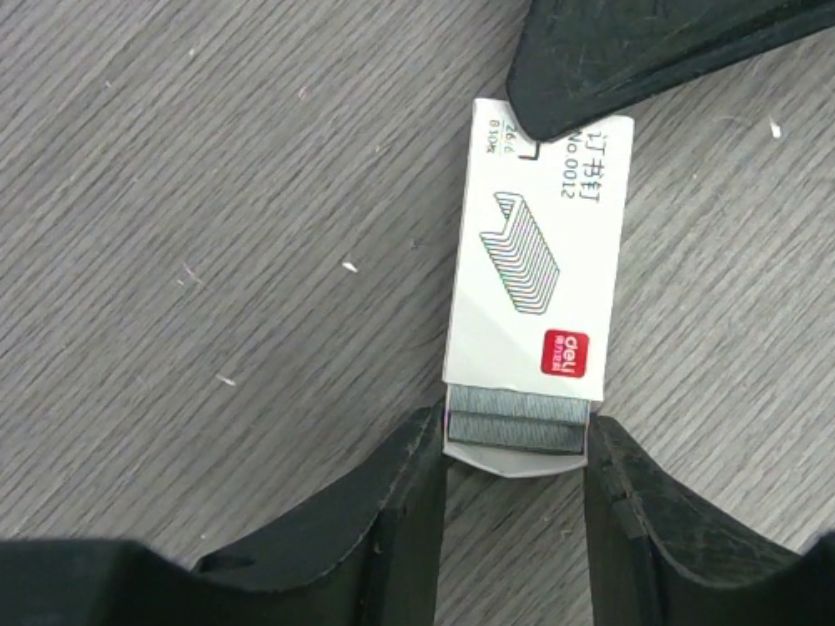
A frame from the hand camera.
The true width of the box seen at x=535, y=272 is 0.030 meters.
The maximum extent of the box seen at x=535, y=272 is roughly 0.064 meters.
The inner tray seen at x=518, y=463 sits 0.138 meters from the camera.
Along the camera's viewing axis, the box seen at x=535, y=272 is 0.136 meters out.
